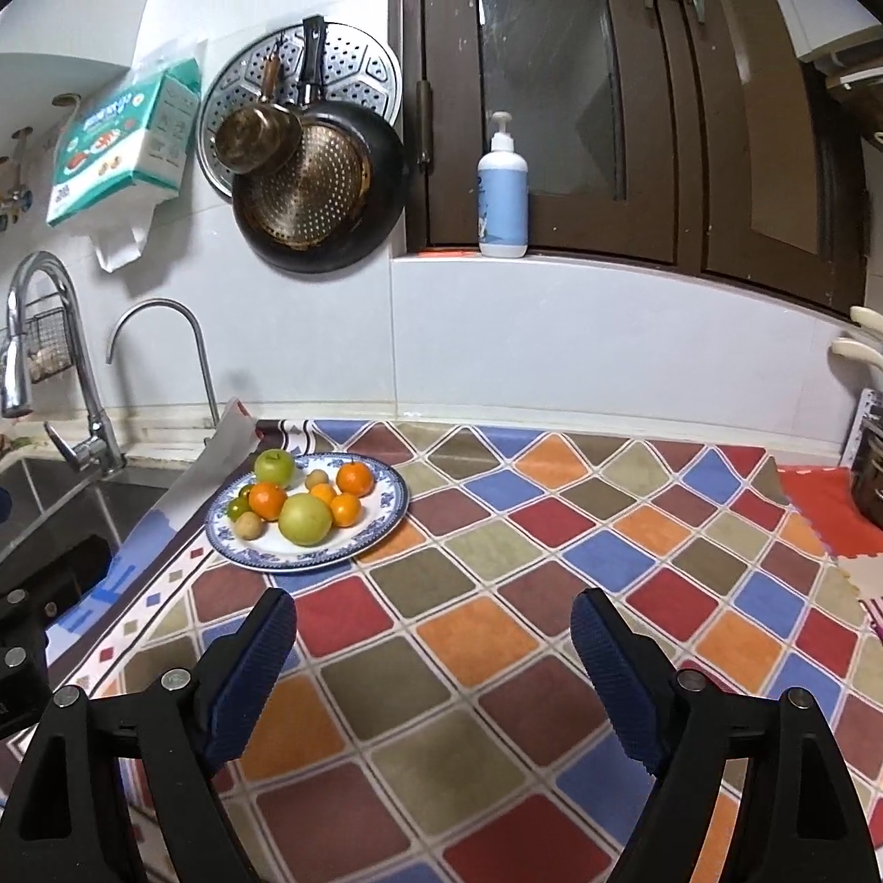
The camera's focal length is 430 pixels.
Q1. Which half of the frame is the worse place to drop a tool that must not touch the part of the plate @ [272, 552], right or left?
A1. Left

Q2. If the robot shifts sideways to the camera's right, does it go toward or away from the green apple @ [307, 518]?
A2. Away from

